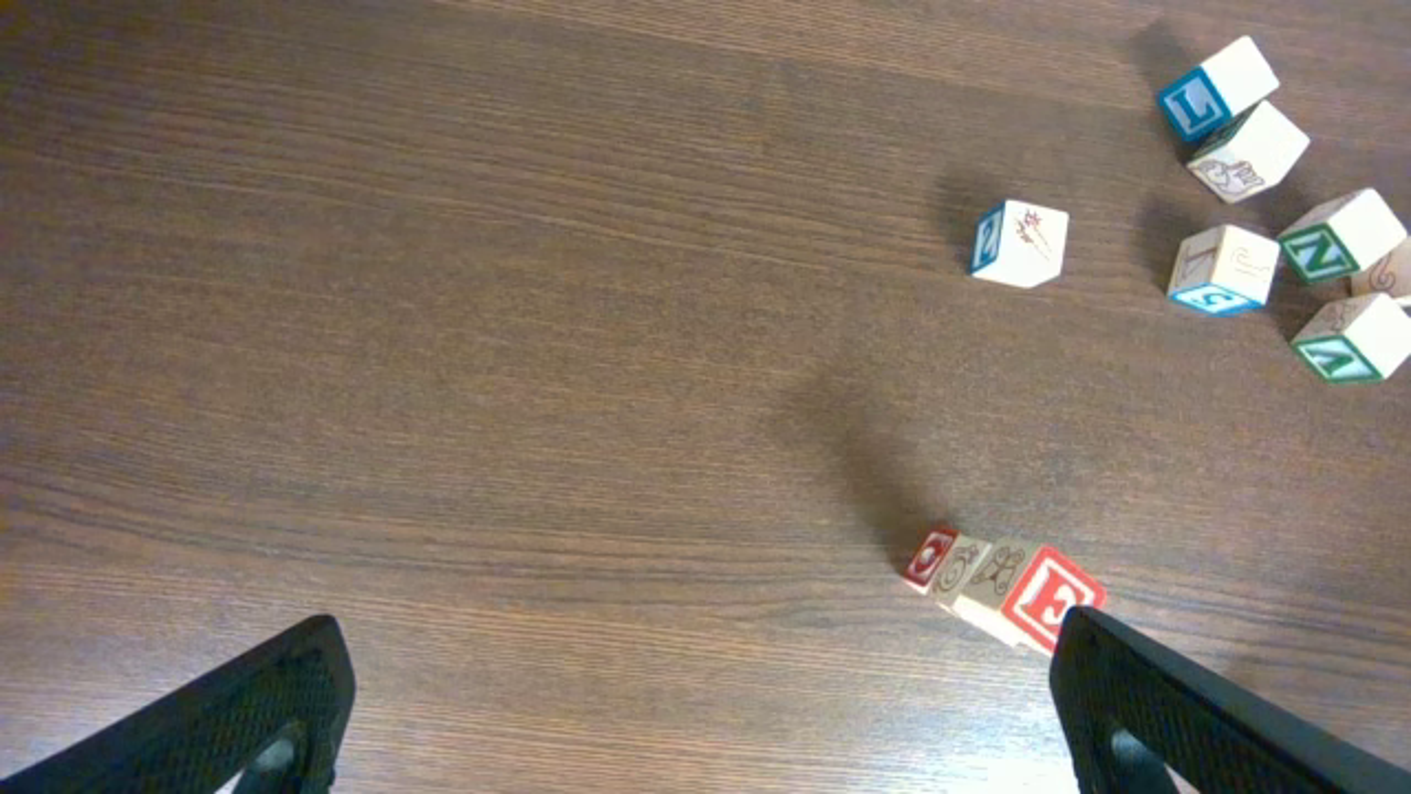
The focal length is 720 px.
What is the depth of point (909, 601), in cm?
33.6
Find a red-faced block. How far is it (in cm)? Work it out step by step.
Pixel: (918, 574)
Opposite edges: (913, 588), (944, 525)
Size in pixels = √((944 − 913)² + (588 − 525)²) = 70 px
True size ≈ 3.2 cm
Depth = focal length × true size ÷ size in pixels = 720 × 3.2 ÷ 70 = 32.9 cm
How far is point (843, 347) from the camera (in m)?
0.345
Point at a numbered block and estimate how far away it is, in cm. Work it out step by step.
Pixel: (1231, 80)
Opposite edges: (1199, 64), (1234, 116)
Size in pixels = √((1234 − 1199)² + (116 − 64)²) = 63 px
True size ≈ 3.0 cm
Depth = focal length × true size ÷ size in pixels = 720 × 3.0 ÷ 63 = 34.3 cm
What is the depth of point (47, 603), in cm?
30.6
